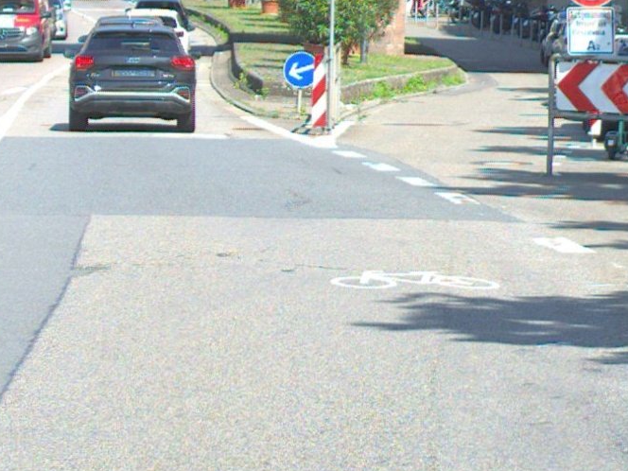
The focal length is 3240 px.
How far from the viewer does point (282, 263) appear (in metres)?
19.5

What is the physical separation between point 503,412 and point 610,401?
678 mm

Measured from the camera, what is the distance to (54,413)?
1224cm

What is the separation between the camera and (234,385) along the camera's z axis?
13.3 meters

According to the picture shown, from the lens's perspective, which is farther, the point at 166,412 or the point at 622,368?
the point at 622,368

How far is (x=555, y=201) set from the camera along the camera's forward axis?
2660 centimetres

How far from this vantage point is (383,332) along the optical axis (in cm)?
1547

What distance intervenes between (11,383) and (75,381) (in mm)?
269

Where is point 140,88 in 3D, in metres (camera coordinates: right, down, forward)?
(-2.38, -2.00, 44.45)

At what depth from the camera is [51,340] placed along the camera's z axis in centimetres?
1497

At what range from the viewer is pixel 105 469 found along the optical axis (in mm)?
10730

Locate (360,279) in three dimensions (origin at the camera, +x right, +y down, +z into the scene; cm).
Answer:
(27, 25, 1853)

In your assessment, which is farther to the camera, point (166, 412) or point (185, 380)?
point (185, 380)

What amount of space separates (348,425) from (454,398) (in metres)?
0.88

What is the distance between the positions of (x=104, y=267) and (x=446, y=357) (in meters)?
5.15

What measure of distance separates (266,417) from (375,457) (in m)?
1.19

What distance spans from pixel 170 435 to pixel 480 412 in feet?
4.54

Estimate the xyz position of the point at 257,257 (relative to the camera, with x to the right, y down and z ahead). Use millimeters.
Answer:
(-348, 137, 19984)

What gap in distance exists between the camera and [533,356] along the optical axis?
1438 cm

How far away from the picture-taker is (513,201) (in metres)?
26.6
